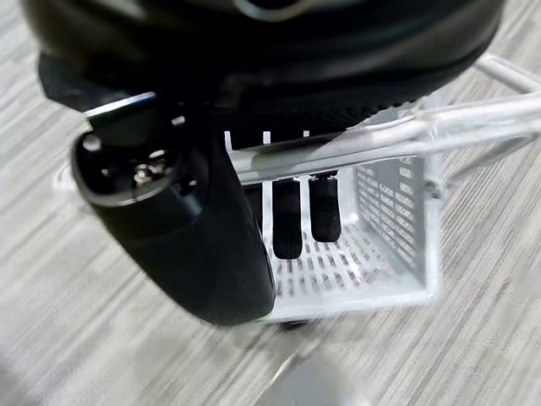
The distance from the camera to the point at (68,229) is 67.5 cm.
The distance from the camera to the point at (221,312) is 8.1 cm.
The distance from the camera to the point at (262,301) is 8.8 cm.
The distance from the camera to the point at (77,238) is 66.4 cm.
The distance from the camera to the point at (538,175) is 66.8 cm.
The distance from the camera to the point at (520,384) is 51.6 cm.
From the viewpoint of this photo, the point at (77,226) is 67.7 cm away.
